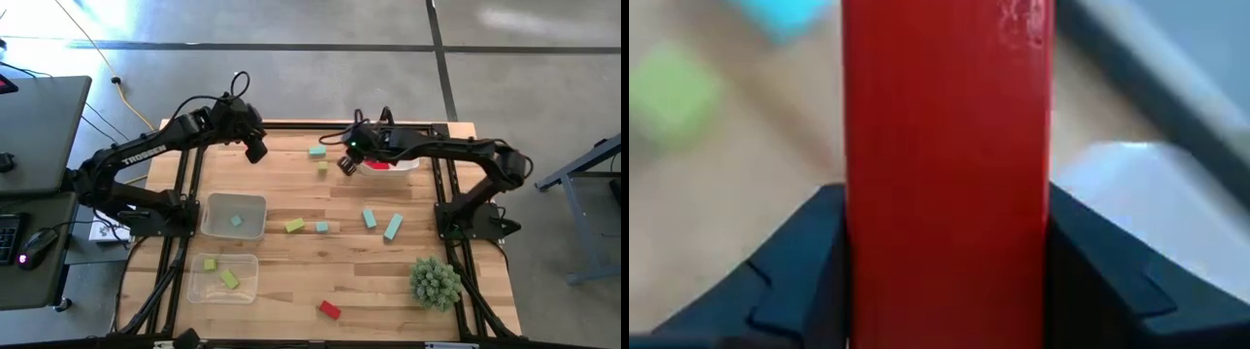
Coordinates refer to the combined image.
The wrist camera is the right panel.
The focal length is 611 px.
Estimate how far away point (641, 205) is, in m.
0.263
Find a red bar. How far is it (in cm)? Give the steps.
Location: (946, 158)
Edge pixels: (847, 169), (1046, 169)
Apparent size = 1046 - 847 = 199 px
Actual size ≈ 2.9 cm
Depth = focal length * actual size / apparent size = 611 * 2.9 / 199 = 8.9 cm
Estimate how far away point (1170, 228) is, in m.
0.273
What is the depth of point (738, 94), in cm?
28.6
